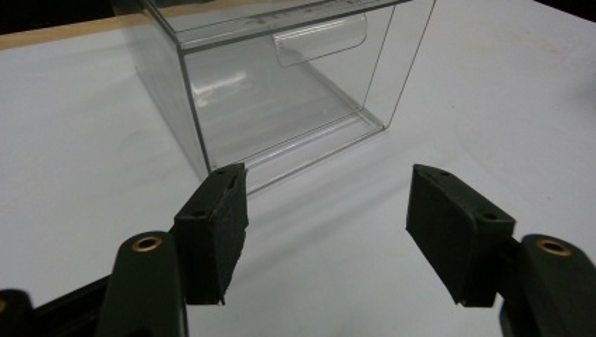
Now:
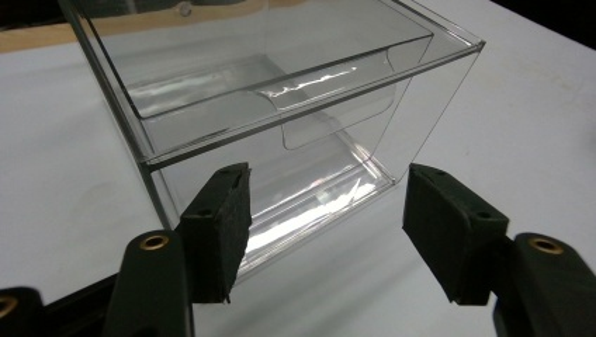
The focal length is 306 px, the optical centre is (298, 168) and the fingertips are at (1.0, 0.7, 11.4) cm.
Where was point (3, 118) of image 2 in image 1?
[59, 87]
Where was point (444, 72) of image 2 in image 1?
[409, 13]
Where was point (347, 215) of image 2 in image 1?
[342, 151]
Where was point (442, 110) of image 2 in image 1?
[413, 51]
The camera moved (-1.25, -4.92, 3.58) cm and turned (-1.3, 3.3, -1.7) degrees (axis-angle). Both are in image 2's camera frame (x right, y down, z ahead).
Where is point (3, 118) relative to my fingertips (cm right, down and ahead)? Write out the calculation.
Same point in image 1: (59, 87)
Lens distortion: small
Without the rotation = (59, 87) rotated by (1.3, -3.3, 1.7) degrees = (30, 68)
Parallax in y = 68 - 118 = -50 px
Pixels from centre = 68 - 168 = -100 px
Depth = (focal length · move down - pixels from centre · move ahead) / parallax = (306 · (-4.92) - (-100) · 3.58) / (-50) = (-1505.52 - (-358)) / (-50) = -1147.52 / (-50) = 23.0 cm
Right of the camera = (x - centre x) · depth / focal length = (3 - 298) · 23.0 / 306 = -22.2 cm
Down from the camera = (y - centre y) · depth / focal length = (118 - 168) · 23.0 / 306 = -3.8 cm
Offset = (right, down, depth) - fingertips = (-22.2, -3.8, 23.0) - (1.0, 0.7, 11.4) = (-23.2, -4.5, 11.6) cm
Between the fingers? no
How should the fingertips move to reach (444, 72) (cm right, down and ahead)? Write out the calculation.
Same point in image 1: (409, 13)
Lens distortion: small
Without the rotation = (409, 13) rotated by (1.3, -3.3, 1.7) degrees = (395, 10)
Parallax in y = 10 - 72 = -62 px
Pixels from centre = 10 - 168 = -158 px
Depth = (focal length · move down - pixels from centre · move ahead) / parallax = (306 · (-4.92) - (-158) · 3.58) / (-62) = (-1505.52 - (-565.64)) / (-62) = -939.88 / (-62) = 15.2 cm
Right of the camera = (x - centre x) · depth / focal length = (444 - 298) · 15.2 / 306 = 7.3 cm
Down from the camera = (y - centre y) · depth / focal length = (72 - 168) · 15.2 / 306 = -4.8 cm
Offset = (right, down, depth) - fingertips = (7.3, -4.8, 15.2) - (1.0, 0.7, 11.4) = (6.3, -5.5, 3.8) cm
Between the fingers? no
